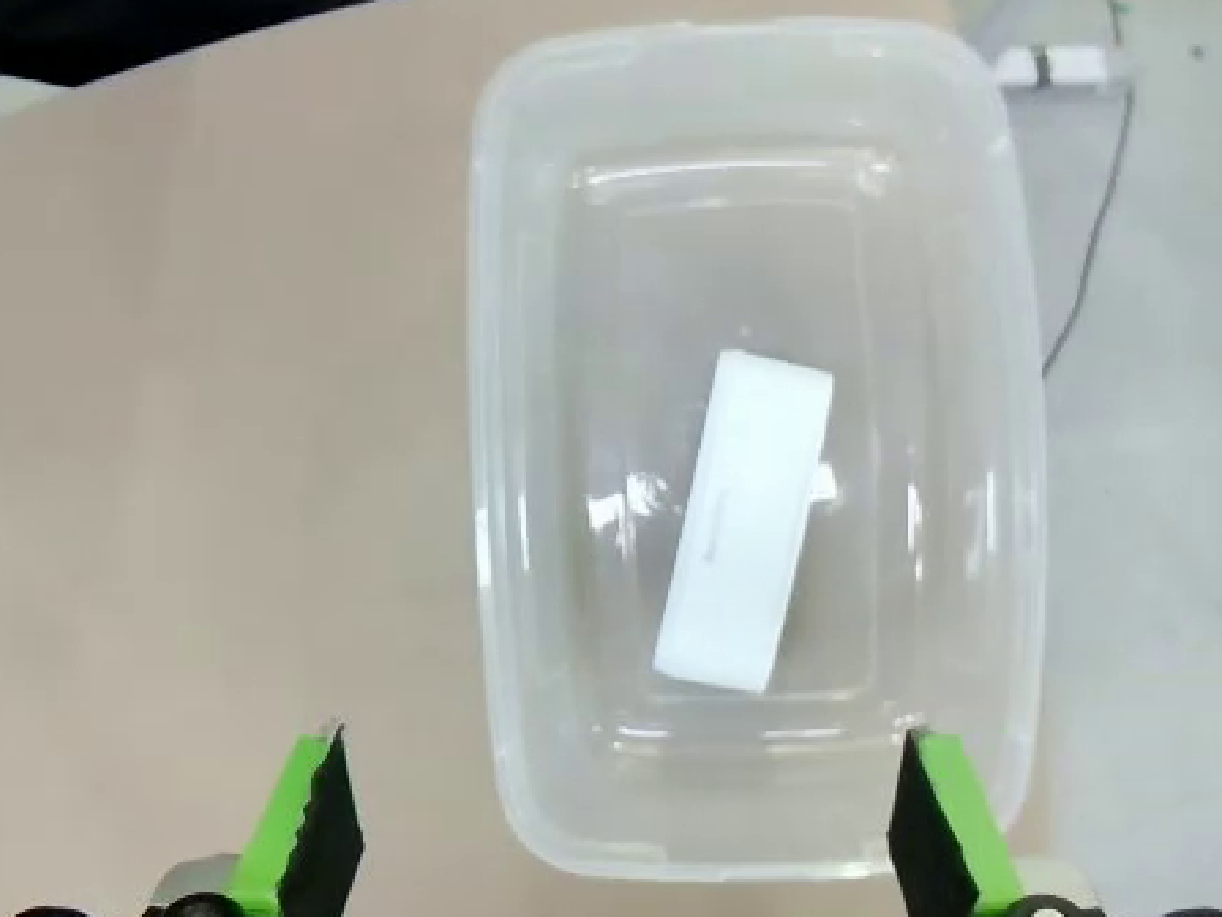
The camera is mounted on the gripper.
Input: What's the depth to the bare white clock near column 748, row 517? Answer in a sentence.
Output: It's roughly 38.6 cm from the lens.
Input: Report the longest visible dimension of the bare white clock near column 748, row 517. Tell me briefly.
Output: 13.3 cm, roughly.
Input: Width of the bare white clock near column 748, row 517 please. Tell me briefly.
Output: Somewhere near 4.8 cm.
